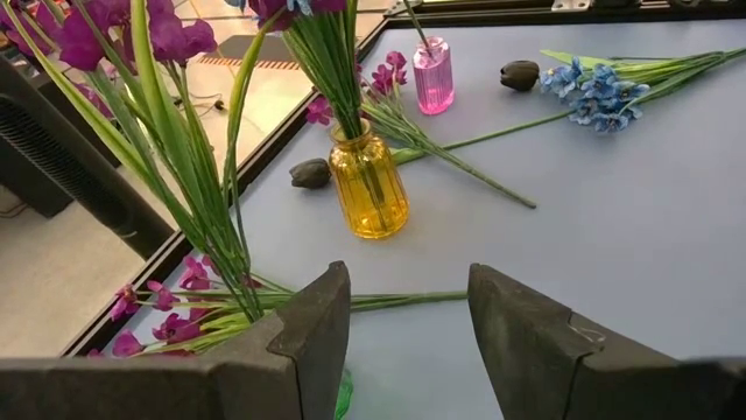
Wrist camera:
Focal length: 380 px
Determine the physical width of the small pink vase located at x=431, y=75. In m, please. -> 0.045 m
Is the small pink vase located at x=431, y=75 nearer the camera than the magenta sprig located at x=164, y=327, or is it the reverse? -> The magenta sprig
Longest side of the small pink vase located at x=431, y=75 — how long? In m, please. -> 0.093 m
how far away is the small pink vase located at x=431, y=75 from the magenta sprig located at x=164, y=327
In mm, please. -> 387 mm
